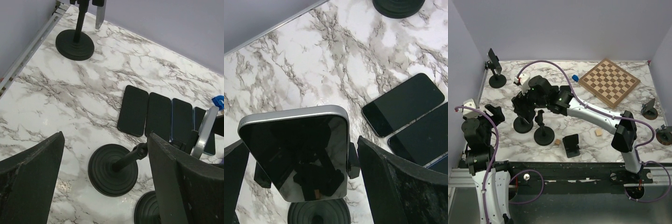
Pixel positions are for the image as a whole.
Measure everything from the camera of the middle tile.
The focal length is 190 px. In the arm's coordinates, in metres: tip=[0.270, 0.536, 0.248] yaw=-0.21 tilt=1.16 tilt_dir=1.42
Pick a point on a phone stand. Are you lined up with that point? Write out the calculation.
Phone stand: at (319, 219)
Where the gripper would land if lowered straight down: (302, 142)
Gap right in the picture ≈ -0.006 m (measured in the arm's xy plane; from this camera angle, the point appears right of the landing spot)
Gap up in the picture ≈ -0.100 m
Picture right, in the arm's axes = (cos(yaw), sin(yaw)) = (cos(-0.21), sin(-0.21)) = (0.978, -0.208)
Picture up, in the arm's axes = (-sin(yaw), cos(yaw)) = (0.208, 0.978)
Move = gap right * picture right + gap up * picture up = -0.006 * (0.978, -0.208) + (-0.100) * (0.208, 0.978) = (-0.027, -0.097) m
Target = tip + move = (0.270, 0.536) + (-0.027, -0.097) = (0.243, 0.439) m
Length of the move = sqrt((-0.027)^2 + (-0.097)^2) = 0.101 m
Lined up (within 0.02 m)? 0.101 >= 0.02, so no
